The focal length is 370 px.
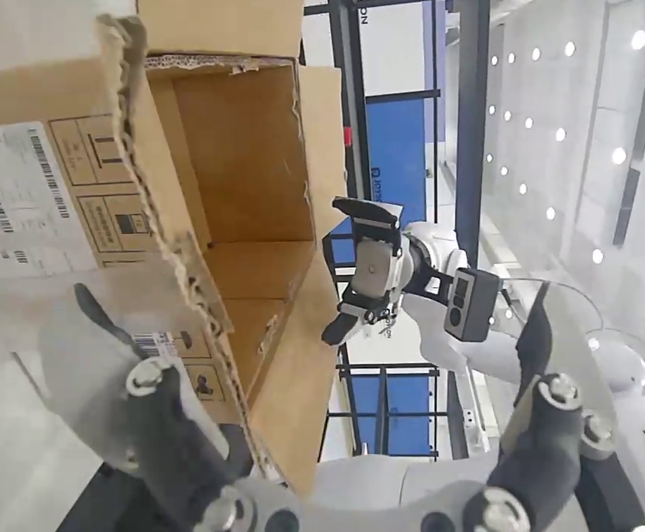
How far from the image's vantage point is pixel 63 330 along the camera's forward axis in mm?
92

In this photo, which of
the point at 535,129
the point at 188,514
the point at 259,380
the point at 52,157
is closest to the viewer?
the point at 188,514

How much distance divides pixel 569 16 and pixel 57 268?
6.137 m

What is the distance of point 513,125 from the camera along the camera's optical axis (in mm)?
5608

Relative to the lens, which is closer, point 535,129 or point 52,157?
point 52,157

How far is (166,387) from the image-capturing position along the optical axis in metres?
0.082

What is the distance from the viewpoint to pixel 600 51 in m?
3.955

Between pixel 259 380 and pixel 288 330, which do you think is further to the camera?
pixel 288 330

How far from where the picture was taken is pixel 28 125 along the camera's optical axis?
0.628 ft

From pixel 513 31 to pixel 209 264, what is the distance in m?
6.537

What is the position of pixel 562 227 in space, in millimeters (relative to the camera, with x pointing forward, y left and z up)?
(5014, -3529, 575)

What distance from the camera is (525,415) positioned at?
0.243 ft

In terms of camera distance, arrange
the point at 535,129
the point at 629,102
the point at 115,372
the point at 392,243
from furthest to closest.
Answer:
the point at 535,129 > the point at 629,102 > the point at 392,243 > the point at 115,372

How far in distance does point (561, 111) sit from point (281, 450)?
5.951 meters

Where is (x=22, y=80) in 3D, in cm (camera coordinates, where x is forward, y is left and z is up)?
(18.2, 14.4, 8.9)

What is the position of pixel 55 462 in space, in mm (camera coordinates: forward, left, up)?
(299, 213, -156)

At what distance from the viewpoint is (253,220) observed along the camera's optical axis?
0.513 m

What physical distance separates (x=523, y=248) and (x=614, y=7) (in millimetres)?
3349

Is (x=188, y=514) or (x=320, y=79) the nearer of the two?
(x=188, y=514)

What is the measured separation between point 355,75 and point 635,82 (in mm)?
4551

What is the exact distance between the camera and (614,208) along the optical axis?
13.718 ft

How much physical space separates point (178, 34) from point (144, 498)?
0.190 m

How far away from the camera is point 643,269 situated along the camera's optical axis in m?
3.824
